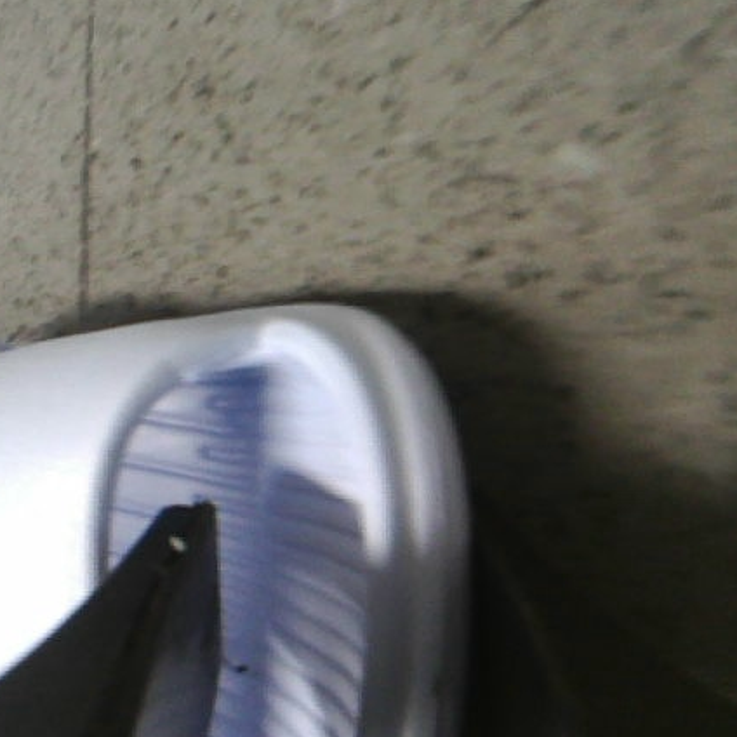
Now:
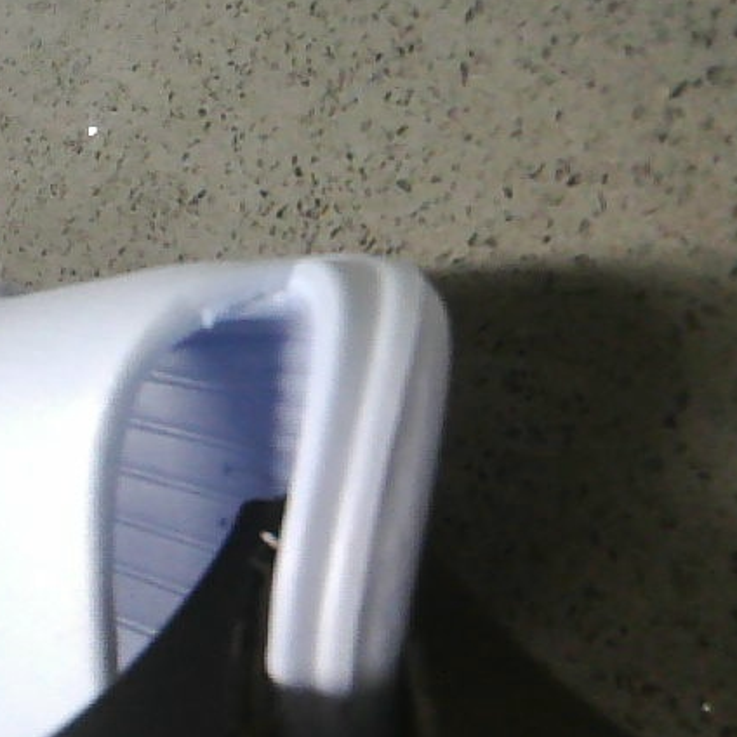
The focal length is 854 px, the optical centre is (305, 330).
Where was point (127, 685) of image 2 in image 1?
on the gripper
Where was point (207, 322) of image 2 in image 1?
moved
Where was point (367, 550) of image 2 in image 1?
moved
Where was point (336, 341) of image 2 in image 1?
moved
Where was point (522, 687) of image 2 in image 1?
on the gripper
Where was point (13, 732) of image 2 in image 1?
out of view
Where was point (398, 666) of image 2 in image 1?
on the gripper
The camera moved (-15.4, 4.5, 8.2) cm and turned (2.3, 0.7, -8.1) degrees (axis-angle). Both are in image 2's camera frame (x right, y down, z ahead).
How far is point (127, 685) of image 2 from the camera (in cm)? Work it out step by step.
Match in image 1: it moves with the camera, so can't triangulate
Depth ≈ 7.2 cm
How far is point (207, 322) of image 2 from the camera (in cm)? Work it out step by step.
Match in image 1: it moved, so can't triangulate
Depth ≈ 11.7 cm
